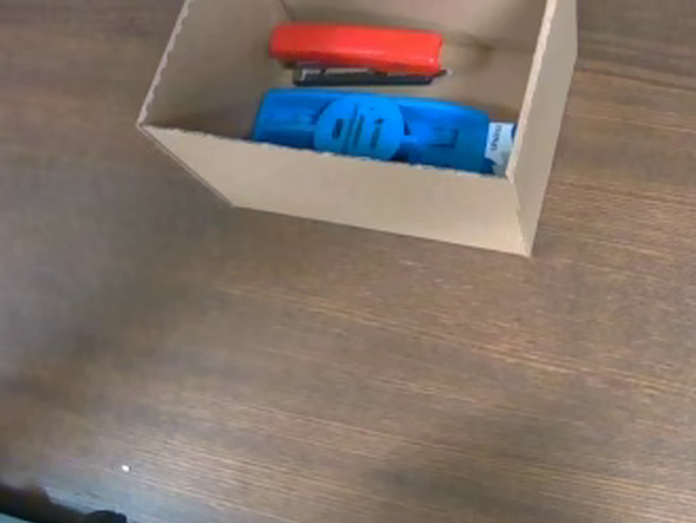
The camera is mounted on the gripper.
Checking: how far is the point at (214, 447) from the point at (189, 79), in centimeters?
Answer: 20.3 centimetres
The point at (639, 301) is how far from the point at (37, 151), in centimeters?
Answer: 41.7 centimetres
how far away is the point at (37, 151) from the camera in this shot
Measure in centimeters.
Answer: 52.0 centimetres
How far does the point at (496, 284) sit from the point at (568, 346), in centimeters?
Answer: 5.4 centimetres
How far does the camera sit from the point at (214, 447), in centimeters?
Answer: 40.7 centimetres
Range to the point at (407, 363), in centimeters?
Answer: 38.5 centimetres
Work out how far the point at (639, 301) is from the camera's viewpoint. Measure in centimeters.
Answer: 35.2 centimetres
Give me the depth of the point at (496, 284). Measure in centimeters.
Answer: 38.2 centimetres
